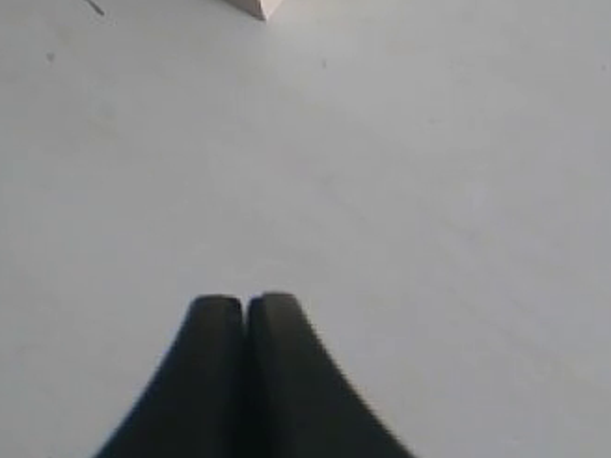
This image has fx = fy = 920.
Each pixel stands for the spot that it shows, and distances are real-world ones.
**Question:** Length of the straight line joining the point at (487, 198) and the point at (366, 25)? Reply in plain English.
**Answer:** That's roughly 0.094 m.

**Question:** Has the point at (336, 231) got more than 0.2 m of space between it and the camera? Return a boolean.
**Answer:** True

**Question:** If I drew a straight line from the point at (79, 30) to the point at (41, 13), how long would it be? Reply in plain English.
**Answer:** Approximately 0.022 m.

